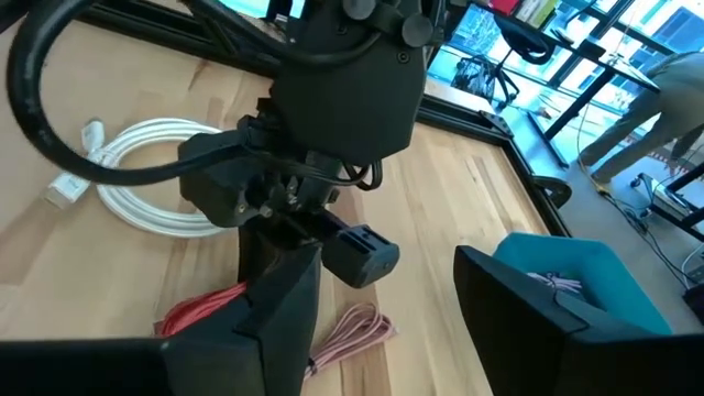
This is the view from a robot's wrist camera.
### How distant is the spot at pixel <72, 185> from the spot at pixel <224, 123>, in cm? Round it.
18 cm.

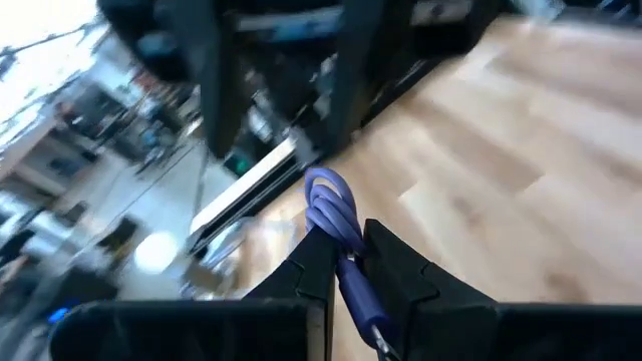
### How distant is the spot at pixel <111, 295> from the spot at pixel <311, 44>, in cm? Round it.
371 cm.

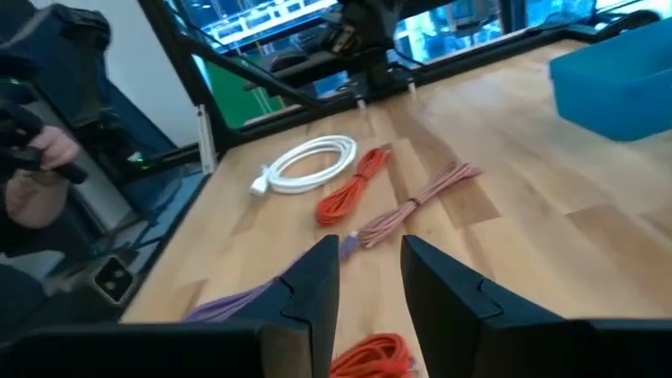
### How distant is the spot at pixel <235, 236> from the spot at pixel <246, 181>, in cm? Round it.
16 cm.

